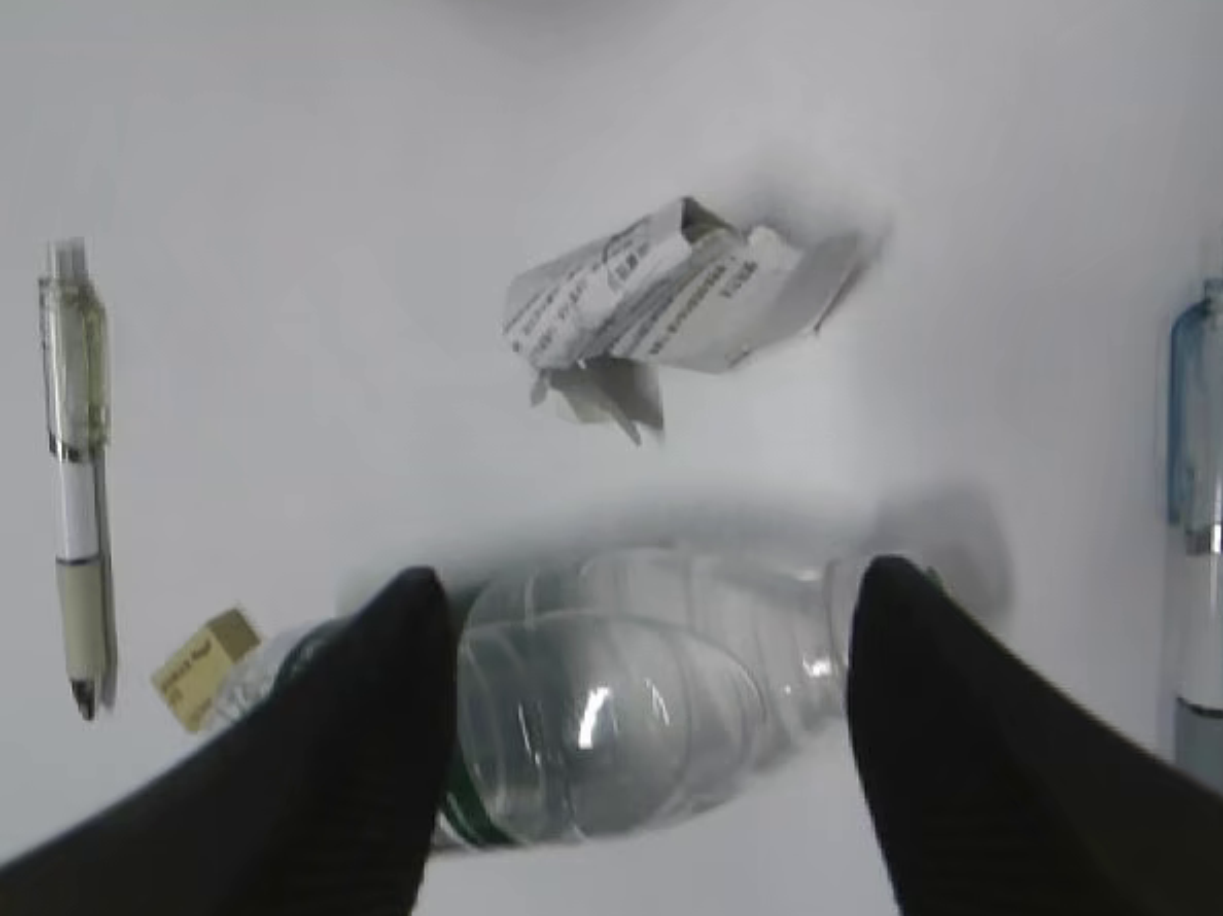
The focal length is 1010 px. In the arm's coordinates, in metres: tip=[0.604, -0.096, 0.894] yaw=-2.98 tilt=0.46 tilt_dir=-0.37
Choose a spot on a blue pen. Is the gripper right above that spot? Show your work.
Blue pen: pixel (1219, 334)
Where the gripper would land: (841, 450)
Error right in the image ~ 0.070 m
Error up in the image ~ 0.028 m
Image right, in the arm's axes = (cos(yaw), sin(yaw)) = (cos(-2.98), sin(-2.98)) = (-0.987, -0.161)
Image up, in the arm's axes = (-sin(yaw), cos(yaw)) = (0.161, -0.987)
Move = error right * image right + error up * image up = 0.070 * (-0.987, -0.161) + 0.028 * (0.161, -0.987) = (-0.065, -0.039) m
Goal = tip + move = (0.604, -0.096) + (-0.065, -0.039) = (0.539, -0.135) m
Distance to move = sqrt((-0.065)**2 + (-0.039)**2) = 0.076 m
Lined up (within 0.02 m)? 0.076 >= 0.02, so no
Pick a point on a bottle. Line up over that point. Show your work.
Bottle: pixel (633, 682)
Where the gripper would land: (841, 450)
Error right in the image ~ -0.030 m
Error up in the image ~ -0.040 m
Image right, in the arm's axes = (cos(yaw), sin(yaw)) = (cos(-2.98), sin(-2.98)) = (-0.987, -0.161)
Image up, in the arm's axes = (-sin(yaw), cos(yaw)) = (0.161, -0.987)
Move = error right * image right + error up * image up = -0.030 * (-0.987, -0.161) + (-0.040) * (0.161, -0.987) = (0.023, 0.044) m
Goal = tip + move = (0.604, -0.096) + (0.023, 0.044) = (0.627, -0.052) m
Distance to move = sqrt(0.023**2 + 0.044**2) = 0.050 m
Lined up before the move (within 0.02 m)? 0.050 >= 0.02, so no
